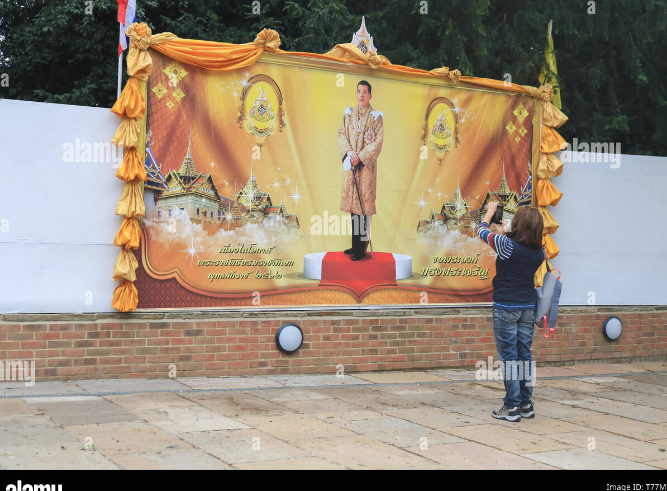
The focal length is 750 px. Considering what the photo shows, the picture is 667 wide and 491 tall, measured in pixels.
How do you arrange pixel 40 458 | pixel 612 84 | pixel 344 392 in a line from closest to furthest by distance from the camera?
pixel 40 458 → pixel 344 392 → pixel 612 84

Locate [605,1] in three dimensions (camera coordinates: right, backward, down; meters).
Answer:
(4.32, -11.97, -3.86)

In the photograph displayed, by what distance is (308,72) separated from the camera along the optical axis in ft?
31.7

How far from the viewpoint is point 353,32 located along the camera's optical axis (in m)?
13.4

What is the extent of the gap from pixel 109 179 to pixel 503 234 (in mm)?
4451

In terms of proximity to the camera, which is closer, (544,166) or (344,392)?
(344,392)

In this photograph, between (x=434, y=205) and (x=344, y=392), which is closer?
(x=344, y=392)

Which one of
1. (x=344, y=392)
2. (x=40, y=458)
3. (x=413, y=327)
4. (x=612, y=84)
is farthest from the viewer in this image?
(x=612, y=84)

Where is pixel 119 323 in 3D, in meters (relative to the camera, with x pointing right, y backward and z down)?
(-2.44, -8.65, 0.89)

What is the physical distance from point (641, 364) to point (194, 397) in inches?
282

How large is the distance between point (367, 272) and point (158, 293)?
9.06 ft

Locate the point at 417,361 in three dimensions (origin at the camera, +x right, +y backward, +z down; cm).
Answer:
(114, -1028, 158)

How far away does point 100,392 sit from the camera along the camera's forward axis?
791 cm

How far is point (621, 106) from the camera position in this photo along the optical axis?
13.4 metres

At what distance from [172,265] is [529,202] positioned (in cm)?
528

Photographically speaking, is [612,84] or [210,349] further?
[612,84]

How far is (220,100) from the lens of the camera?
9.23 metres

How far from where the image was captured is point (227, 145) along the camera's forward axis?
9.23 meters

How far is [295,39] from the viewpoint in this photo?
624 inches

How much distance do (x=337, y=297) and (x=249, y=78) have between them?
2.99 meters

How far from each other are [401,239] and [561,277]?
2.72m

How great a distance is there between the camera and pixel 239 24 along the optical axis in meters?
18.2

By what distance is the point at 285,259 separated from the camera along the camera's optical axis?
952 centimetres
